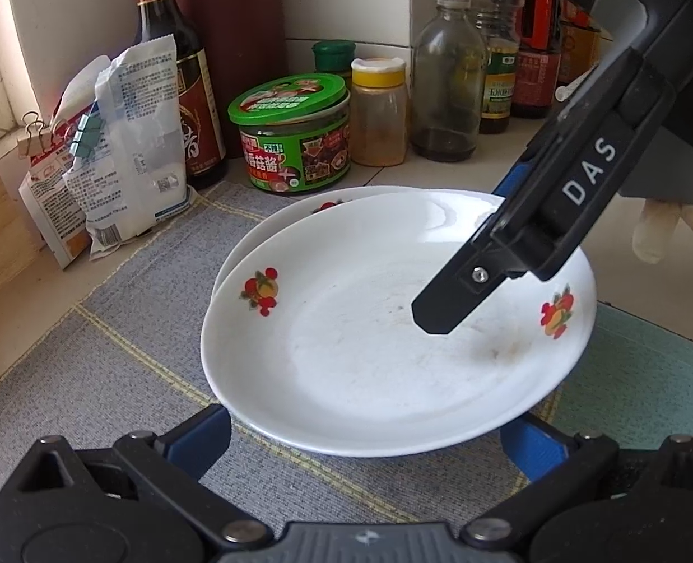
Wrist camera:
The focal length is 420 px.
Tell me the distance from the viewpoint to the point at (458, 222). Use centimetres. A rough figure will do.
roughly 21 centimetres
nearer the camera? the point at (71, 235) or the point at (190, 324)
the point at (190, 324)
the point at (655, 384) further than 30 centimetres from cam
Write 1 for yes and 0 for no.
0
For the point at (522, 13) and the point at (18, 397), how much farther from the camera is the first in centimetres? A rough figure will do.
roughly 16 centimetres
